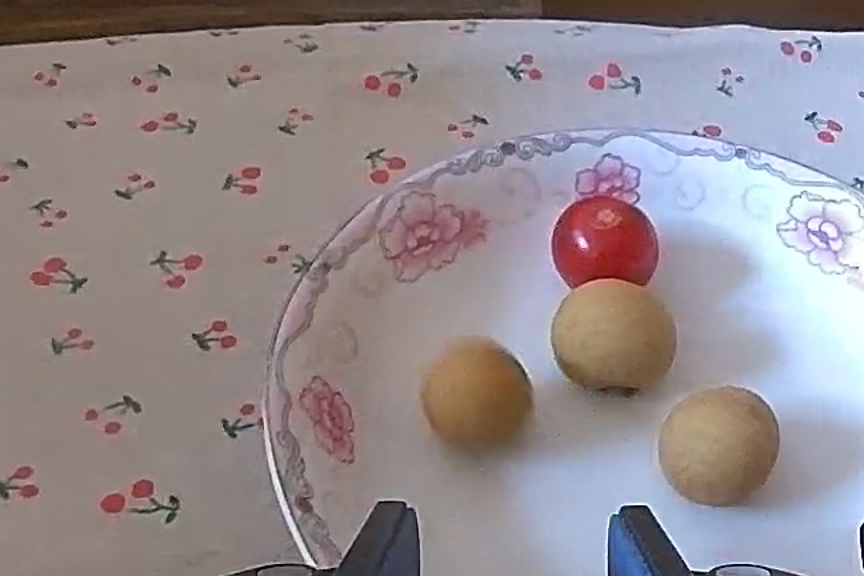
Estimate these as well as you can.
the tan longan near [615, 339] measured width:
1.2 inches
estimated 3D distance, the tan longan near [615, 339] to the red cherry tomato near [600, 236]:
1.3 inches
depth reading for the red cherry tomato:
10.1 inches
